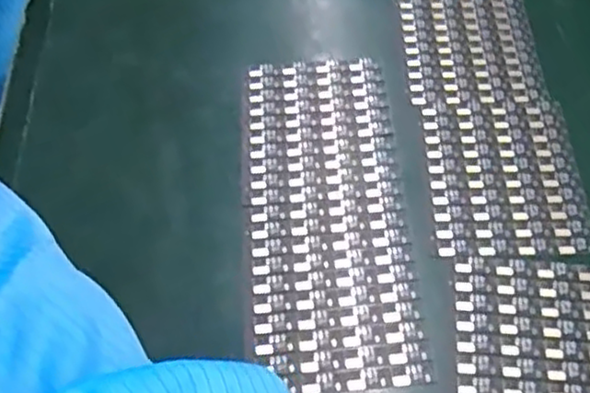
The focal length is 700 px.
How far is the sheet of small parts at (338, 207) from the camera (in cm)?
36.8
